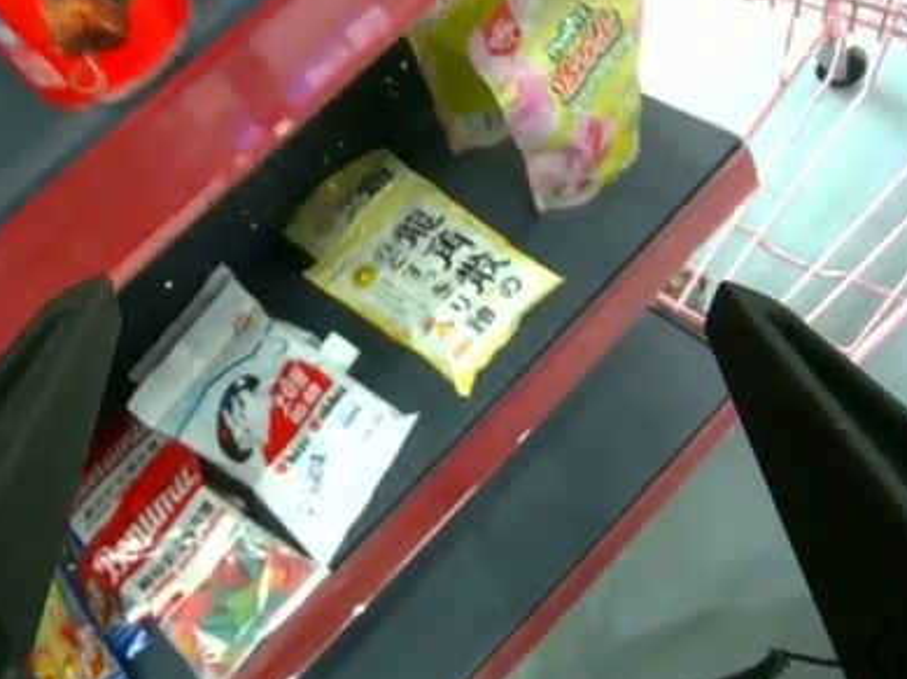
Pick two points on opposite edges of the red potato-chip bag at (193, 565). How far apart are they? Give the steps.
Actual size: about 16.1 cm
Opposite edges: (124, 502), (268, 634)
Apparent size = sqrt((268 - 124)^2 + (634 - 502)^2) = 195 px
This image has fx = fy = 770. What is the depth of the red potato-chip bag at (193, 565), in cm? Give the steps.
Depth = focal length * actual size / apparent size = 770 * 16.1 / 195 = 63.6 cm
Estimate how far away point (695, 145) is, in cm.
68.5
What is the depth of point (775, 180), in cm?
118.3
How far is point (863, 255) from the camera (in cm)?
109.6
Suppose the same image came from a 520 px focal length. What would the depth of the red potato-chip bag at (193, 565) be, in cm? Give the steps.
Depth = focal length * actual size / apparent size = 520 * 16.1 / 195 = 42.9 cm
